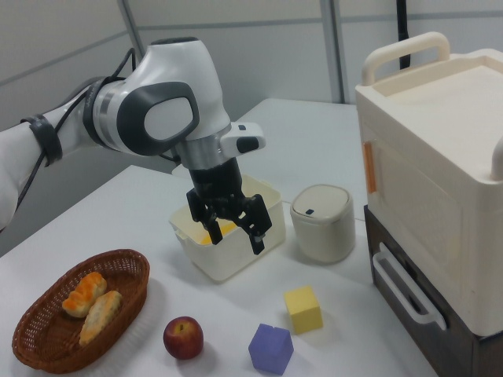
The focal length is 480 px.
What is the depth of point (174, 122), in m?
0.60
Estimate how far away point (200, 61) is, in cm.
63.2
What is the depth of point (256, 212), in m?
0.71
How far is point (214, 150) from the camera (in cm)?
67.7
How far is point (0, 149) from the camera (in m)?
0.53
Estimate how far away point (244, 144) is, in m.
0.69
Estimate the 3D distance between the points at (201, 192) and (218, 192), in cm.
2.7
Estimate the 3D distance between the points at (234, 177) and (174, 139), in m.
0.13
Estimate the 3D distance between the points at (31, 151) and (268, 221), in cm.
34.6
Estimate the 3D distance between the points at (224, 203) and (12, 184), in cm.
31.9
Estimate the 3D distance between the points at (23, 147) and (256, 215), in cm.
32.9
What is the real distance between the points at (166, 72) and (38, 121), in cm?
17.8
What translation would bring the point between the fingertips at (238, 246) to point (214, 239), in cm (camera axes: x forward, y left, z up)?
1.5, 4.2, 1.0
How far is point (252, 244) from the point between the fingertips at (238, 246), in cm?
5.1
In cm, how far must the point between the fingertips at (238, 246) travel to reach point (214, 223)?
5.7
